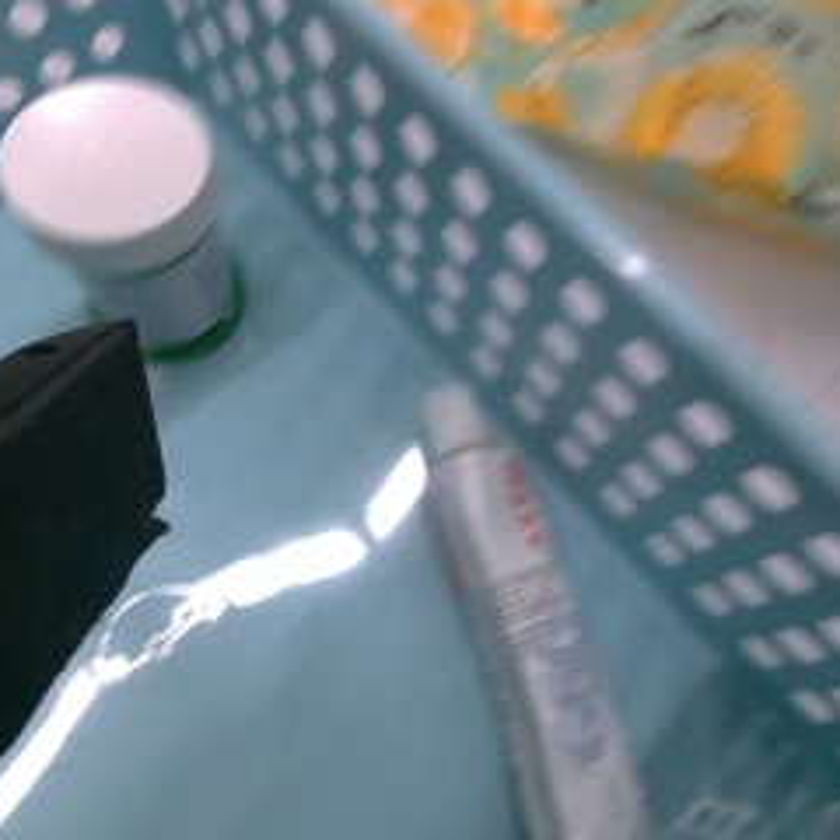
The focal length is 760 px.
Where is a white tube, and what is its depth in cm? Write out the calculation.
Location: (579, 782)
Edge pixels: (476, 633), (577, 603)
Span in the image = √((577 - 476)² + (633 - 603)²) = 105 px
Real span ≈ 2.3 cm
Distance from the camera = focal length · real span / span in the image = 760 · 2.3 / 105 = 16.6 cm
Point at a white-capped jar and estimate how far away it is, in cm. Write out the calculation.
Location: (103, 166)
Edge pixels: (76, 269), (212, 143)
Span in the image = √((212 - 76)² + (269 - 143)²) = 185 px
Real span ≈ 3.7 cm
Distance from the camera = focal length · real span / span in the image = 760 · 3.7 / 185 = 15.2 cm
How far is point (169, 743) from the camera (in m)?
0.17
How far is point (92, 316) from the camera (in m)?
0.20
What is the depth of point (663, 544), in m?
0.17
